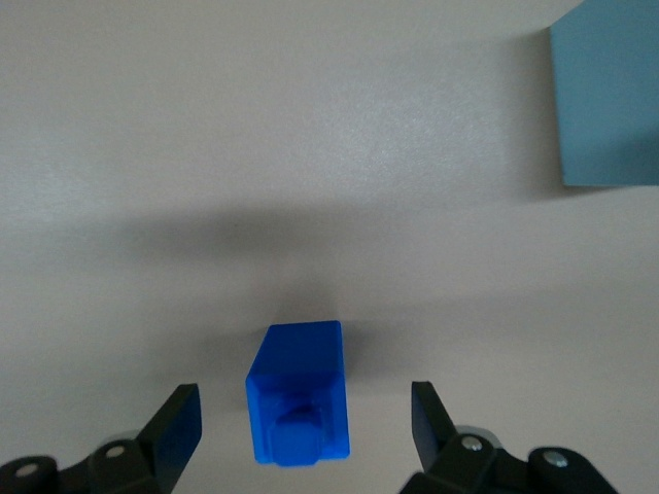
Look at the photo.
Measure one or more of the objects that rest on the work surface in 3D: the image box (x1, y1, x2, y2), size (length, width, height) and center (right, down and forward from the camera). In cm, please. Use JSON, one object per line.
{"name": "blue plastic block", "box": [246, 321, 350, 467], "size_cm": [4.5, 4.4, 7.9], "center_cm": [-1.4, 7.2, 21.1]}

